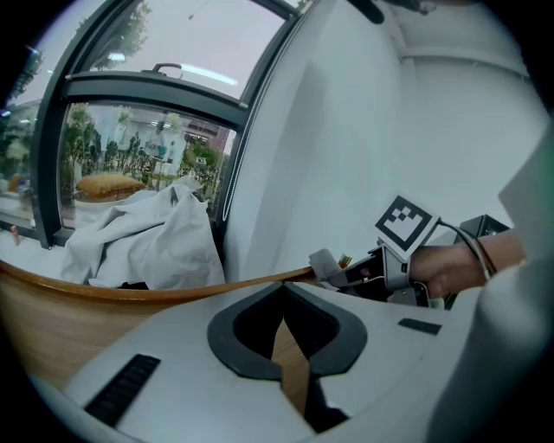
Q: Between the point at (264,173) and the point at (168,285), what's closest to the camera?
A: point at (168,285)
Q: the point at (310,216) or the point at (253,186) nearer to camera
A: point at (310,216)
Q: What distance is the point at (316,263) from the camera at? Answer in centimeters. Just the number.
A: 24.2
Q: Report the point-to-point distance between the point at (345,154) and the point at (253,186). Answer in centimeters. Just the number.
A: 28.0
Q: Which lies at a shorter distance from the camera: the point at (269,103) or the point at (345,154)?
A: point at (345,154)
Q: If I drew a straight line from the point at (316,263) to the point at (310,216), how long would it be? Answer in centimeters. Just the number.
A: 12.4
